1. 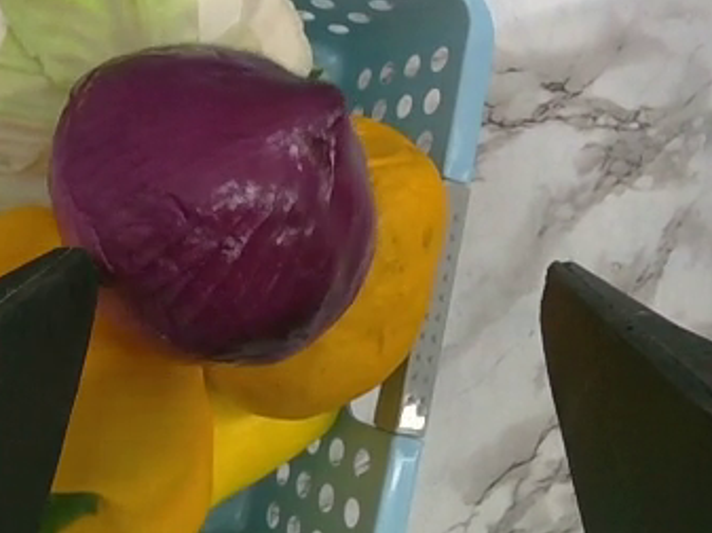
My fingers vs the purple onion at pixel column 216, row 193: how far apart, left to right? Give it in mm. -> 17 to the left
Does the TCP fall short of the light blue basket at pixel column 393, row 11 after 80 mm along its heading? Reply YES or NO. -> YES
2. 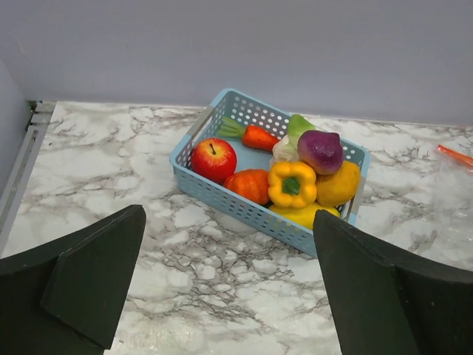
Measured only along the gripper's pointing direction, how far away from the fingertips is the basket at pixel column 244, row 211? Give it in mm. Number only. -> 175
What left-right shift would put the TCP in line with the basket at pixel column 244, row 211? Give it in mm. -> 16 to the right
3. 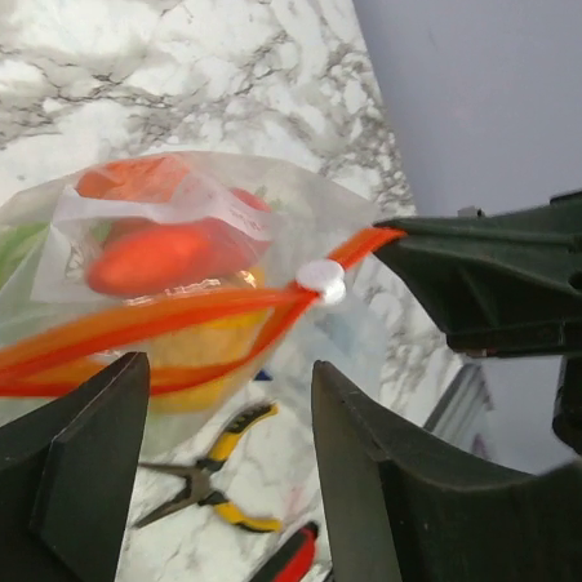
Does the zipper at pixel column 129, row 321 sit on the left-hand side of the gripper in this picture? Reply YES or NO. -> YES
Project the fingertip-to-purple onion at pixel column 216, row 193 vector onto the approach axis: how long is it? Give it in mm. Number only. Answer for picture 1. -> 15
